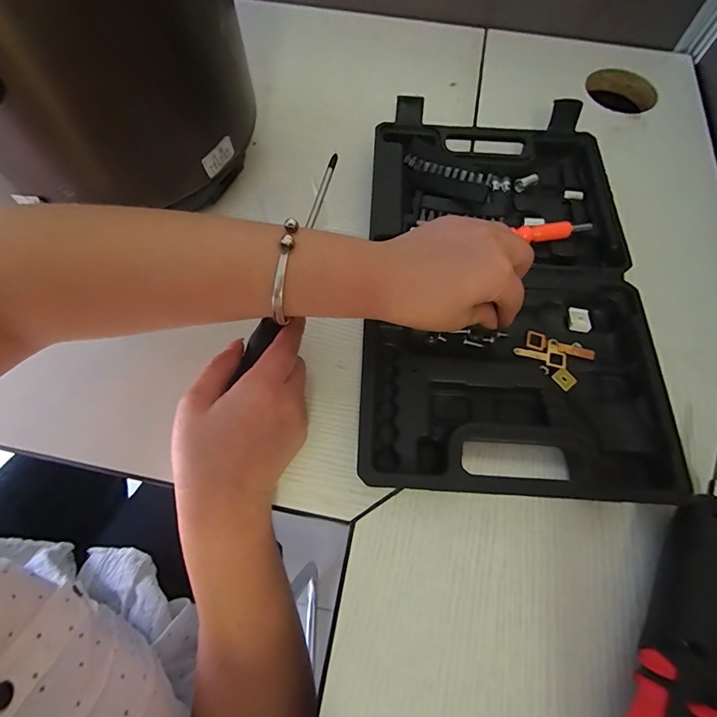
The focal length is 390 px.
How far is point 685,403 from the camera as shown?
0.298 meters

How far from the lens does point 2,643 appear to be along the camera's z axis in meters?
0.199

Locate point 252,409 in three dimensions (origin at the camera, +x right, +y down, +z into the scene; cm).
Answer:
(-6.0, 2.9, 22.2)

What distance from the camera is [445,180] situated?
1.150 feet

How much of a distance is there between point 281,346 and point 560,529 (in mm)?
222

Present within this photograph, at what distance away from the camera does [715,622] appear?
20.7 centimetres

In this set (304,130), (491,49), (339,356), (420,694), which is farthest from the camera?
(491,49)

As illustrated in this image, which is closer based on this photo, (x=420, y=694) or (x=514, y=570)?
(x=420, y=694)

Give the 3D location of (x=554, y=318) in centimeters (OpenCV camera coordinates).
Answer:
(15.6, -3.2, 31.1)

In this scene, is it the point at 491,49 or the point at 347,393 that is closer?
the point at 347,393

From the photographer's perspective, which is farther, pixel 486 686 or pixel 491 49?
pixel 491 49

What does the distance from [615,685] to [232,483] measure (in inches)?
9.76

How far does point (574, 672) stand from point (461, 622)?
6.9 cm

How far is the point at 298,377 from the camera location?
25.5 cm

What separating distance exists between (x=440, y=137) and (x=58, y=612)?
1.538 ft

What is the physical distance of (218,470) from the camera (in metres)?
0.218

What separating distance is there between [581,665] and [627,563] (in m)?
0.068

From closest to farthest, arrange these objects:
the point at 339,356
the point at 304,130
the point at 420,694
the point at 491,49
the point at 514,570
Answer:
the point at 420,694 → the point at 514,570 → the point at 339,356 → the point at 304,130 → the point at 491,49

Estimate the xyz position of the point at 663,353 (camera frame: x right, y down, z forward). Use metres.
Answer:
(0.252, -0.004, 0.322)

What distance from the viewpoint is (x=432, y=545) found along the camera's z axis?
25.5 cm

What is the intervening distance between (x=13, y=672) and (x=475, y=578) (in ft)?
0.834

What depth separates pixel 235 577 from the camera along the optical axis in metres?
0.224

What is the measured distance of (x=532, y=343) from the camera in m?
0.306
